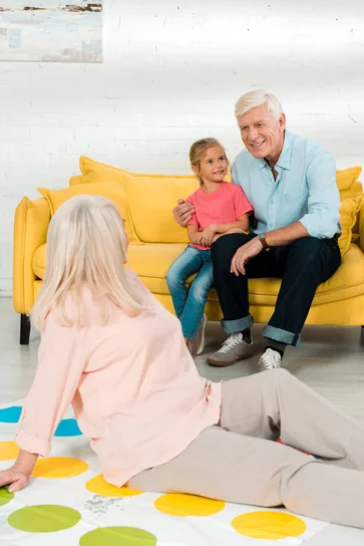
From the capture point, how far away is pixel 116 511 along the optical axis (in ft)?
5.66

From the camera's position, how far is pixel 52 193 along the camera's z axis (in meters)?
3.56

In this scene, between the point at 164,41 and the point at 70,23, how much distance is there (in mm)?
540

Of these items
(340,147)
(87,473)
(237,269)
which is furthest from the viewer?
(340,147)

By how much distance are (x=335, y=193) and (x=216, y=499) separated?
61.4 inches

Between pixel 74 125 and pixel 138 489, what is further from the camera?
pixel 74 125

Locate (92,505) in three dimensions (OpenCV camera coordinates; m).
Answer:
(-0.20, 0.52, 1.76)

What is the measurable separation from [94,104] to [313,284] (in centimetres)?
211

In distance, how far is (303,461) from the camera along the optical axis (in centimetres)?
160

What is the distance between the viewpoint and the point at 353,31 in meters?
4.24

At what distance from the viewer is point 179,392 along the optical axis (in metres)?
1.76

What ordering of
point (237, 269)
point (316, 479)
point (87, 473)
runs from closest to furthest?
point (316, 479), point (87, 473), point (237, 269)

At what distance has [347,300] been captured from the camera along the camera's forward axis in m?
3.09

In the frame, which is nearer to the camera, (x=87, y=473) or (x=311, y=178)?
(x=87, y=473)

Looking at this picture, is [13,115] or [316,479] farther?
[13,115]

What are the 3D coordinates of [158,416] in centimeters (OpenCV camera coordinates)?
(-5, 31, 171)

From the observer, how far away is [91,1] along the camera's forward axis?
4.34 metres

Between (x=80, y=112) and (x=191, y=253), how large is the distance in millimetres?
1632

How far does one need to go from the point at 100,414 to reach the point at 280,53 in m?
3.06

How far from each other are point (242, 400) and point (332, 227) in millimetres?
1268

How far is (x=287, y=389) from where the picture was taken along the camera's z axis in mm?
1791

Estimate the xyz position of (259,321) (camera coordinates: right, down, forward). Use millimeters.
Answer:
(311, 196, 3129)

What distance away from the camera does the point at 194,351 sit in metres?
3.22
